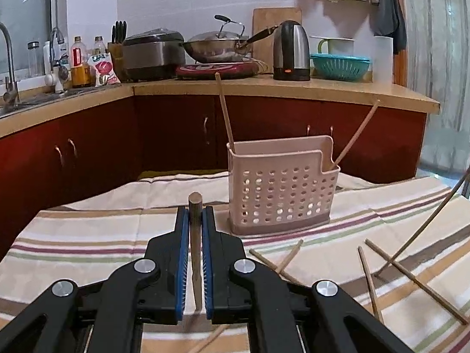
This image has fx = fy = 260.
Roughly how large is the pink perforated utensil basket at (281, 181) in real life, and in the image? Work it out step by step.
Physical size ≈ 15.3 cm
Edges: (280, 138), (287, 230)
Size in the image = sqrt((287 - 280)^2 + (230 - 138)^2) = 92 px
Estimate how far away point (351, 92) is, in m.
0.679
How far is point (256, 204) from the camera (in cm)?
39.0
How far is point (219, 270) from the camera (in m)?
0.075
